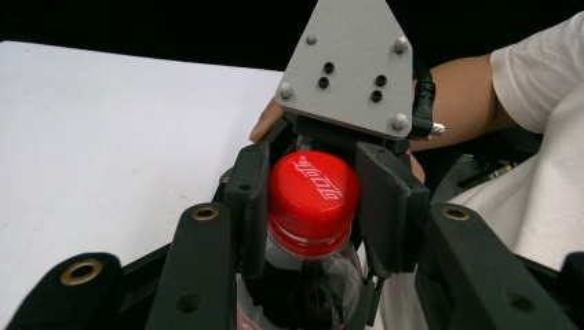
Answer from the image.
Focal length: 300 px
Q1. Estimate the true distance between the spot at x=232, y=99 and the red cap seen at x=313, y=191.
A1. 394 millimeters.

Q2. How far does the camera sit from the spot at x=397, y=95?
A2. 118 millimeters.

